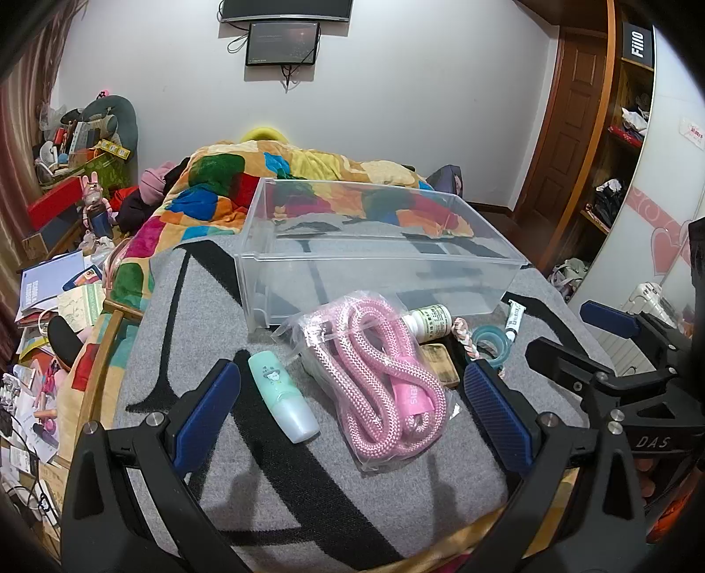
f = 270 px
### Give me the depth of pixel 470,491.
A: 0.4 feet
B: 0.3 feet
A

### What depth does the camera see pixel 355,149 at?
A: 11.2 feet
B: 5.4 feet
B

### Next, the distance between pixel 520,97 and pixel 424,73.
A: 3.1 feet
B: 5.8 feet
A

### For pixel 514,112 and pixel 424,73, whose distance to the camera is larger?
A: pixel 514,112
B: pixel 424,73
A

### Compare the depth of pixel 481,212 and pixel 520,97. Which is farther?
A: pixel 520,97
B: pixel 481,212
B

### What depth does the camera see pixel 528,243 at?
A: 11.1 feet
B: 6.3 feet
B

